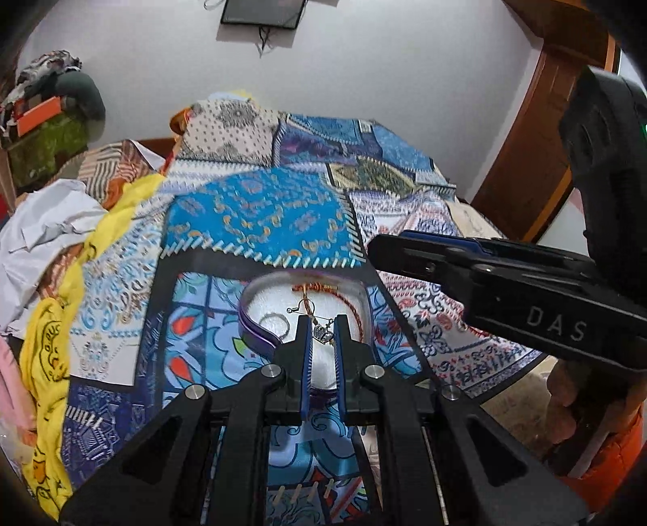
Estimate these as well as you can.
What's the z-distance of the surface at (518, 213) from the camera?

approximately 147.1 cm

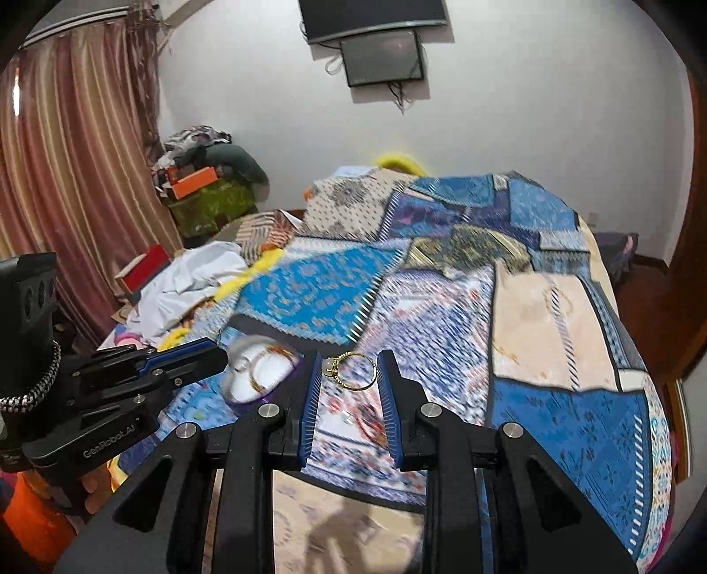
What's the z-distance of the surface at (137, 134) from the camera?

approximately 128.9 cm

